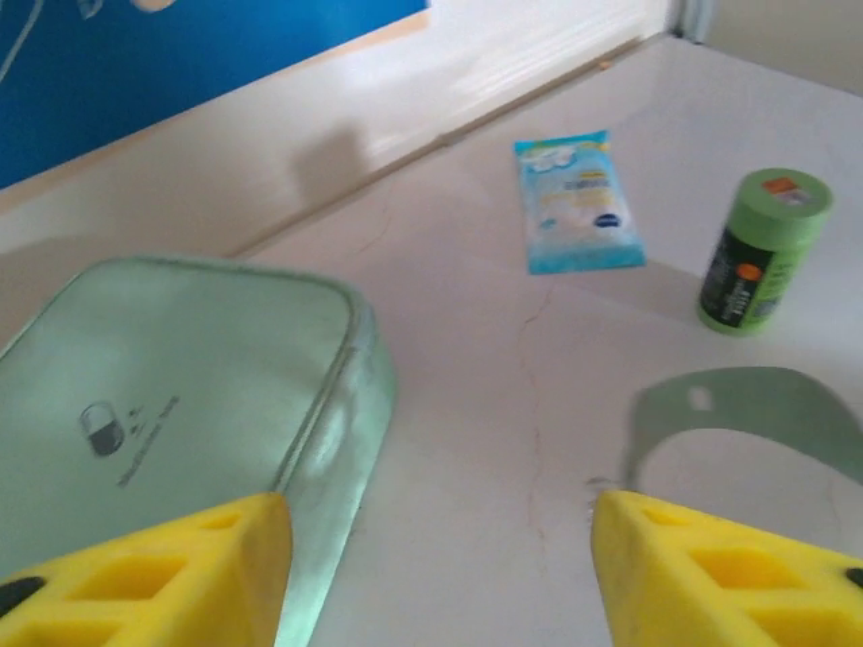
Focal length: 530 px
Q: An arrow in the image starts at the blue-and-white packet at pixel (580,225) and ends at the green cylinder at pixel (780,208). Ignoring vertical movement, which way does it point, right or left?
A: right
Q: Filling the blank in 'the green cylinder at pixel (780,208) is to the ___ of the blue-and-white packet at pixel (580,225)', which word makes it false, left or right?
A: left
